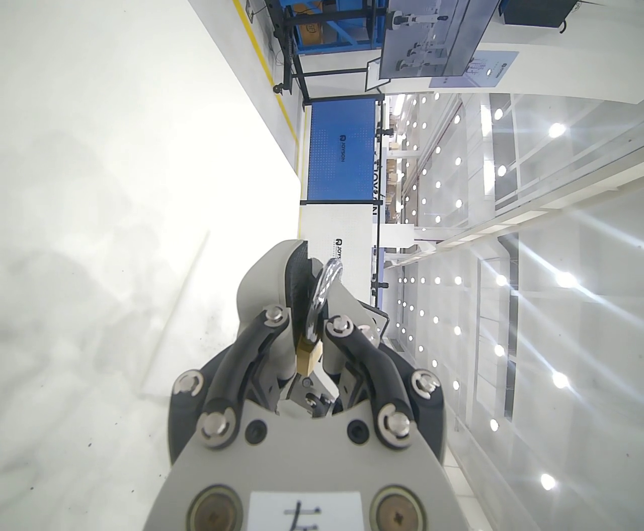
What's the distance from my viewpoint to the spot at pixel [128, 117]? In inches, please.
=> I'd say 7.3 inches.
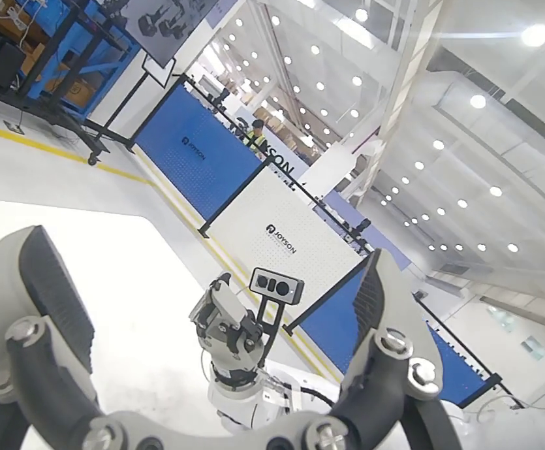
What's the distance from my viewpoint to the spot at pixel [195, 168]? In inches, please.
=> I'd say 144.7 inches.
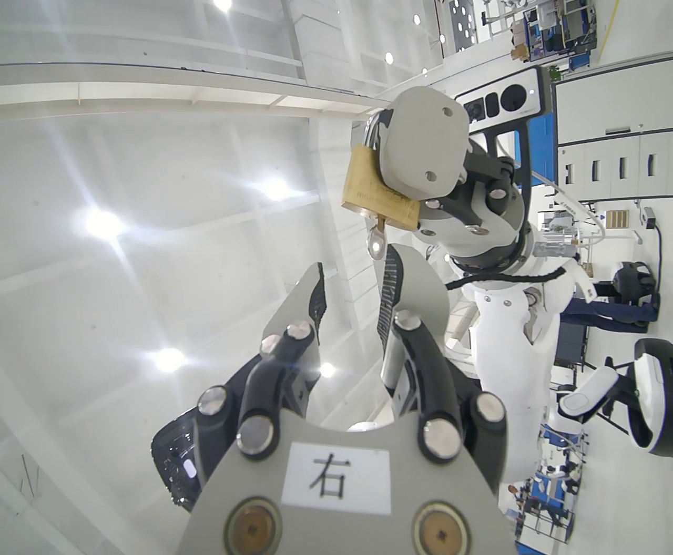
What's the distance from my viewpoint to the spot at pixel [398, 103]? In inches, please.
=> I'd say 4.8 inches.
